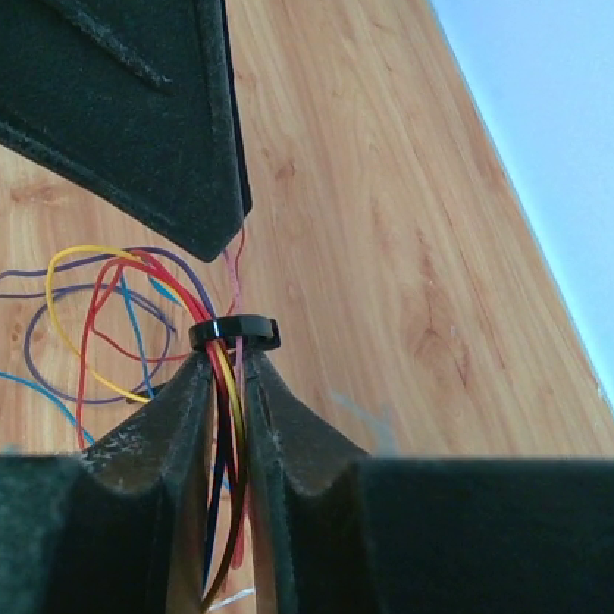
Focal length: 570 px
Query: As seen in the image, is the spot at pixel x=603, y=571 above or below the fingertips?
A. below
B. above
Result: A
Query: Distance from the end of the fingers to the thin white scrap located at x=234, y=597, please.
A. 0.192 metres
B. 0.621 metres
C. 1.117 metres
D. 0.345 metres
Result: A
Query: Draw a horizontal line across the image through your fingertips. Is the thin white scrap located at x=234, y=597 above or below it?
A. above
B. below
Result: B
